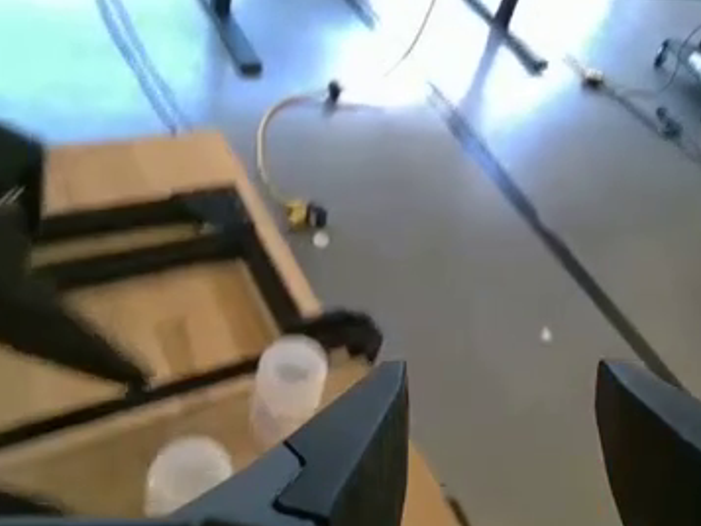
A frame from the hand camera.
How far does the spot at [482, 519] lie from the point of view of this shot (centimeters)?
139
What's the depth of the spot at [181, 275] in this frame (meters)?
0.59
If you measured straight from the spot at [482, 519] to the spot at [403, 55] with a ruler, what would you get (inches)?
78
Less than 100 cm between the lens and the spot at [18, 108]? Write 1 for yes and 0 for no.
0
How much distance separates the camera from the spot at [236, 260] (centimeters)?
61
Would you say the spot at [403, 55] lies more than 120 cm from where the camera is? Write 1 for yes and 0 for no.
1
